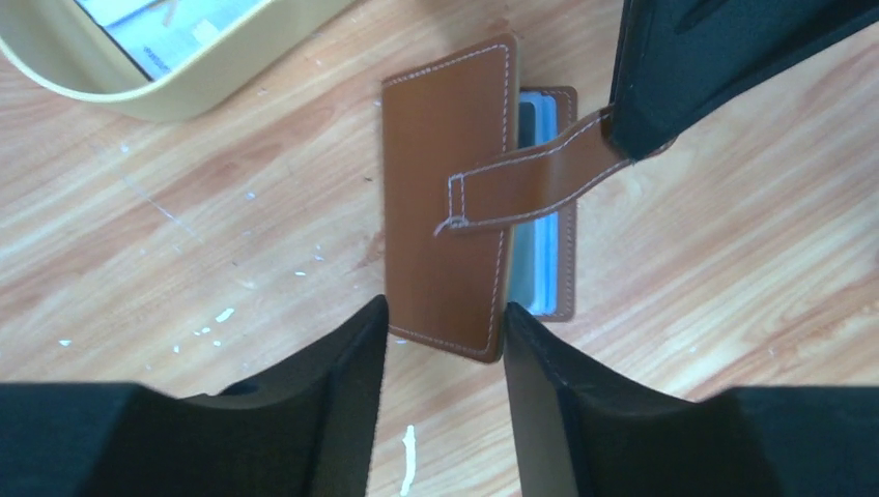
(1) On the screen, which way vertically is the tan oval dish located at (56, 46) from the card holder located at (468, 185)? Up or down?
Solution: up
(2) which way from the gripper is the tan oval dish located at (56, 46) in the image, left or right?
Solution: left
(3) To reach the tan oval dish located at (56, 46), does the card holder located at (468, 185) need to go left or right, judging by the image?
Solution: left
